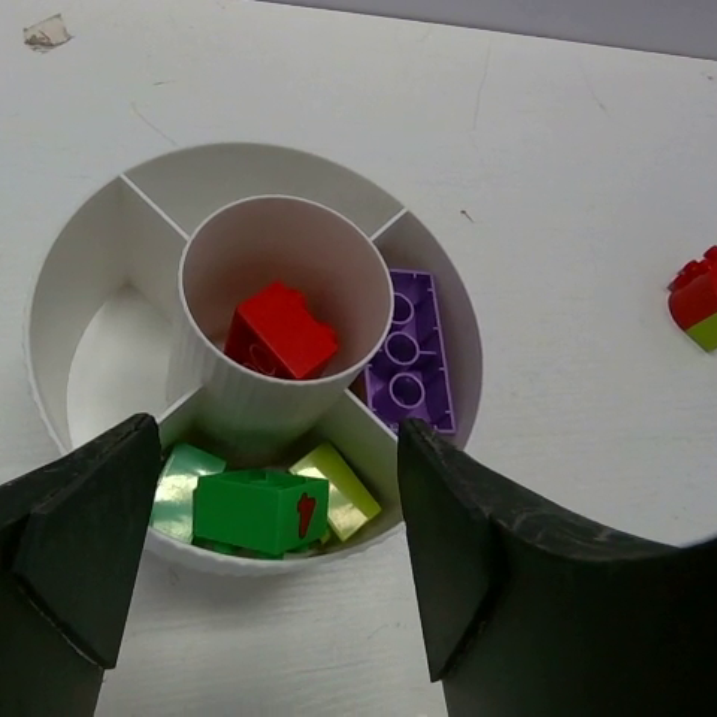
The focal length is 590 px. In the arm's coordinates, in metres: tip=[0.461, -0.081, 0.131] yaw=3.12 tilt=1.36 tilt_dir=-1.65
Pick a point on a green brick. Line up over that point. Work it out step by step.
Green brick: pixel (256, 508)
Spot straight below the gripper: (248, 474)
Gap right in the image ≈ 0.001 m
Gap up in the image ≈ -0.012 m
Image right, in the arm's axes = (cos(yaw), sin(yaw)) = (cos(3.12), sin(3.12)) = (-1.000, 0.022)
Image up, in the arm's axes = (-sin(yaw), cos(yaw)) = (-0.022, -1.000)
Move = gap right × image right + gap up × image up = 0.001 × (-1.000, 0.022) + (-0.012) × (-0.022, -1.000) = (-0.001, 0.012) m
Target = tip + move = (0.461, -0.081) + (-0.001, 0.012) = (0.460, -0.069) m
Distance to move = √((-0.001)² + 0.012²) = 0.012 m
Lined up already (within 0.02 m)? 0.012 < 0.02, so yes
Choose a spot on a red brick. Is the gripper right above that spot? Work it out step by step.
Red brick: pixel (281, 329)
Spot straight below the gripper: (248, 474)
Gap right in the image ≈ 0.006 m
Gap up in the image ≈ 0.043 m
Image right, in the arm's axes = (cos(yaw), sin(yaw)) = (cos(3.12), sin(3.12)) = (-1.000, 0.022)
Image up, in the arm's axes = (-sin(yaw), cos(yaw)) = (-0.022, -1.000)
Move = gap right × image right + gap up × image up = 0.006 × (-1.000, 0.022) + 0.043 × (-0.022, -1.000) = (-0.007, -0.043) m
Target = tip + move = (0.461, -0.081) + (-0.007, -0.043) = (0.454, -0.124) m
Distance to move = √((-0.007)² + (-0.043)²) = 0.044 m
Lined up (within 0.02 m)? 0.044 ≥ 0.02, so no
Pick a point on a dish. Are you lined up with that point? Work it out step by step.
Dish: pixel (69, 299)
Spot straight below the gripper: (248, 474)
Gap right in the image ≈ -0.065 m
Gap up in the image ≈ 0.062 m
Image right, in the arm's axes = (cos(yaw), sin(yaw)) = (cos(3.12), sin(3.12)) = (-1.000, 0.022)
Image up, in the arm's axes = (-sin(yaw), cos(yaw)) = (-0.022, -1.000)
Move = gap right × image right + gap up × image up = -0.065 × (-1.000, 0.022) + 0.062 × (-0.022, -1.000) = (0.064, -0.063) m
Target = tip + move = (0.461, -0.081) + (0.064, -0.063) = (0.525, -0.144) m
Distance to move = √(0.064² + (-0.063)²) = 0.090 m
Lined up (within 0.02 m)? 0.090 ≥ 0.02, so no
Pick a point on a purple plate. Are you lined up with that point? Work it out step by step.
Purple plate: pixel (410, 363)
Spot straight below the gripper: (248, 474)
Gap right in the image ≈ 0.054 m
Gap up in the image ≈ 0.041 m
Image right, in the arm's axes = (cos(yaw), sin(yaw)) = (cos(3.12), sin(3.12)) = (-1.000, 0.022)
Image up, in the arm's axes = (-sin(yaw), cos(yaw)) = (-0.022, -1.000)
Move = gap right × image right + gap up × image up = 0.054 × (-1.000, 0.022) + 0.041 × (-0.022, -1.000) = (-0.055, -0.040) m
Target = tip + move = (0.461, -0.081) + (-0.055, -0.040) = (0.406, -0.121) m
Distance to move = √((-0.055)² + (-0.040)²) = 0.068 m
Lined up (within 0.02 m)? 0.068 ≥ 0.02, so no
